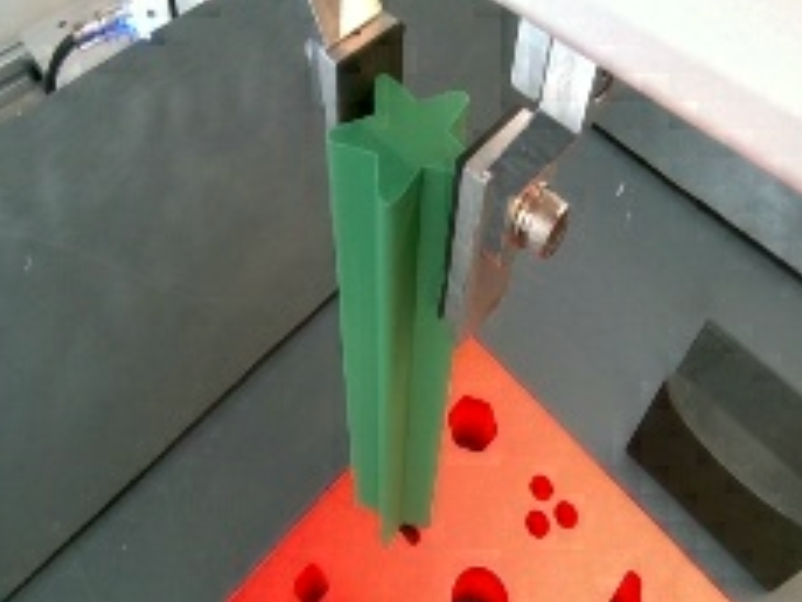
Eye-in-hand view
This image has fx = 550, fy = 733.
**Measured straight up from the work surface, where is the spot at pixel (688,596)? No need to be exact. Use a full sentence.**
The spot at pixel (688,596) is 5 cm above the work surface.

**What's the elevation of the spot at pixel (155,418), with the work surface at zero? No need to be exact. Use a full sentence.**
Relative to the work surface, the height of the spot at pixel (155,418) is 2 cm.

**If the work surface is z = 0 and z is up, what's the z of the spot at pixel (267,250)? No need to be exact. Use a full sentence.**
Relative to the work surface, the height of the spot at pixel (267,250) is 5 cm.

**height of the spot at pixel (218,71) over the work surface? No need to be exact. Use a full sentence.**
The spot at pixel (218,71) is 13 cm above the work surface.

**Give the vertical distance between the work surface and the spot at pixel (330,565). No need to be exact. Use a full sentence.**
Measured up from the work surface, the spot at pixel (330,565) is at 5 cm.

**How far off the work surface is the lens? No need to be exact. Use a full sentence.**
The camera is 39 cm above the work surface.

